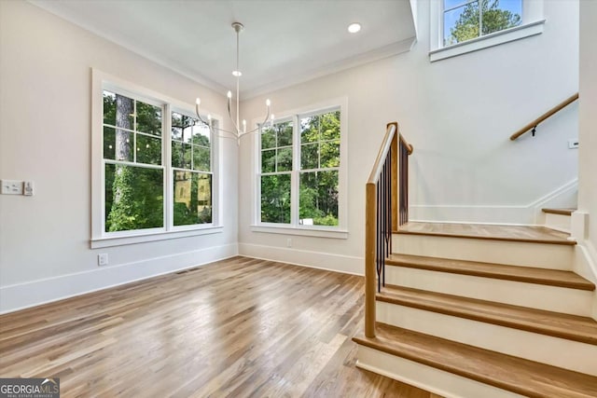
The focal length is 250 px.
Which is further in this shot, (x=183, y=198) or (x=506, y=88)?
(x=183, y=198)

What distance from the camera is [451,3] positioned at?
313 cm

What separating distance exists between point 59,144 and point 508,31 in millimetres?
4982

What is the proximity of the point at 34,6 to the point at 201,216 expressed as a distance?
2952 mm

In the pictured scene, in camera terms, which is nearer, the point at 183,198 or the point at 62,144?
the point at 62,144

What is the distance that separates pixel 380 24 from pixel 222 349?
11.8ft

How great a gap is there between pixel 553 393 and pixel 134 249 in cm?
388

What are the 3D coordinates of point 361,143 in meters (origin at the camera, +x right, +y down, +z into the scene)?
(0.89, -0.79, 3.53)

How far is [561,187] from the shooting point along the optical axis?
8.34 ft

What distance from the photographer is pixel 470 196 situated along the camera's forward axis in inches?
114

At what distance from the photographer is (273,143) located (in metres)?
4.41

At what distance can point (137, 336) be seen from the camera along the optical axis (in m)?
1.88

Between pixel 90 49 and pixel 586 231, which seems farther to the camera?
pixel 90 49

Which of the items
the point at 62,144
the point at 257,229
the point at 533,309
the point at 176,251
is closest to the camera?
the point at 533,309

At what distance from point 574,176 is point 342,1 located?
2912 mm

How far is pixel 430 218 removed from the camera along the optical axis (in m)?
3.08

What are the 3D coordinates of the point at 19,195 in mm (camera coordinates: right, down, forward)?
(-2662, -36, 2389)

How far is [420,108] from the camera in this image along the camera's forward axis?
10.4 feet

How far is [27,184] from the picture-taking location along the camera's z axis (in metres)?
2.43

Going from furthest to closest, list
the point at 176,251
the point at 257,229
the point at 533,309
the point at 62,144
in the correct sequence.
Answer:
the point at 257,229 > the point at 176,251 > the point at 62,144 > the point at 533,309

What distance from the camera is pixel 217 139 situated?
4359mm

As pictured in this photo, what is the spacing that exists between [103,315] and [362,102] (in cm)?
380

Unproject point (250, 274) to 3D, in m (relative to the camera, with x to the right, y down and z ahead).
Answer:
(-0.67, 1.05, 3.49)
